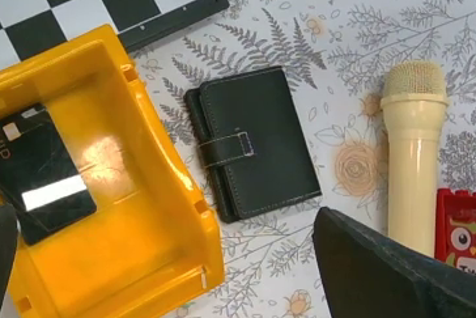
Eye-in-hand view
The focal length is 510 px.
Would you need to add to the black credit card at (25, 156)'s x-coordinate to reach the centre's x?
yes
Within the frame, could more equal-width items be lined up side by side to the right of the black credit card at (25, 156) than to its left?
yes
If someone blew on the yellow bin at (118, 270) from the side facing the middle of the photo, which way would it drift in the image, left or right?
left
